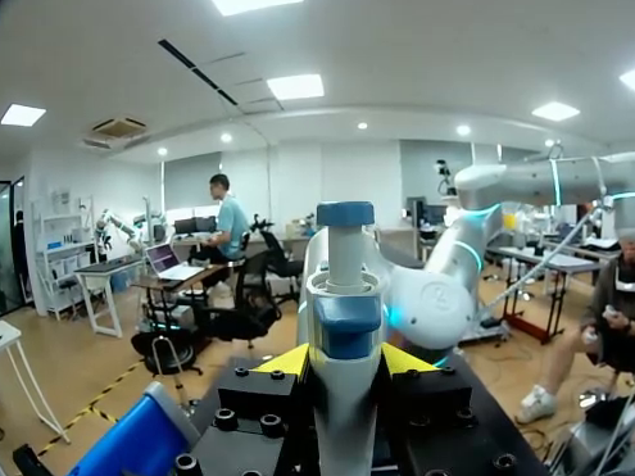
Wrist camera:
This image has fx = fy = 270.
### How much further away from here is the spot at pixel (x=400, y=212) than the spot at pixel (x=313, y=40)? Give it in cm. Just the number.
341

### How much further away from here is the spot at pixel (x=395, y=190) than the spot at pixel (x=414, y=46)? Give it in cm. Just the number.
335

### How much further away from here is the spot at pixel (x=322, y=176) than the spot at pixel (x=482, y=294)? Give it in cm. Just the number.
220

### How far from the camera would you say the spot at pixel (x=530, y=134) is? Give it in cm. Just the number.
371

### The spot at pixel (x=313, y=40) from the spot at pixel (x=414, y=46), distance? Give it in cm. Just the number.
91

### need distance the spot at pixel (x=395, y=190) to the spot at pixel (x=322, y=176)
Give it in cm. Just the number.
149

